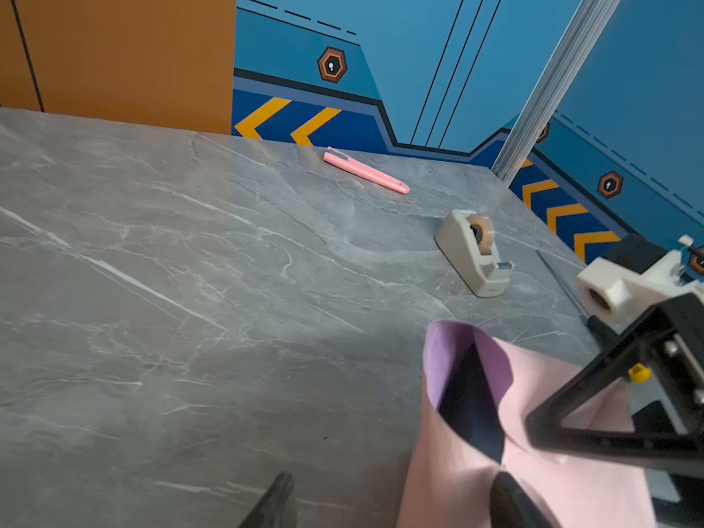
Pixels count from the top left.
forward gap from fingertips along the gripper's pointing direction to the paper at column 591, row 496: 1.4 inches
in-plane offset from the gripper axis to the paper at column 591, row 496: 3.3 inches to the right; 2.1 inches down
